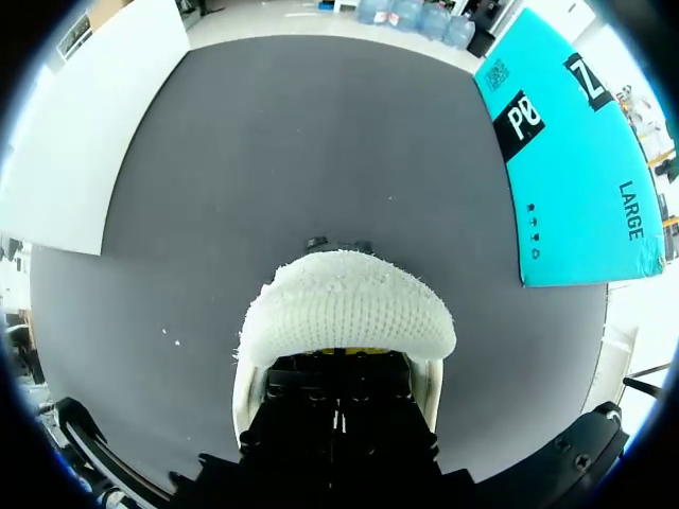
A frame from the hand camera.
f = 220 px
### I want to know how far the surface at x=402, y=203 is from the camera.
6.3 in

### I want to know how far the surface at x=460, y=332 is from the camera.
5.9 in

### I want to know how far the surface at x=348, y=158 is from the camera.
6.3 in

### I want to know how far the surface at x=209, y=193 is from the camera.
5.7 in

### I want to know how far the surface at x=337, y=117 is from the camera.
6.5 in

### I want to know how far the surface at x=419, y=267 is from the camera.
6.0 in

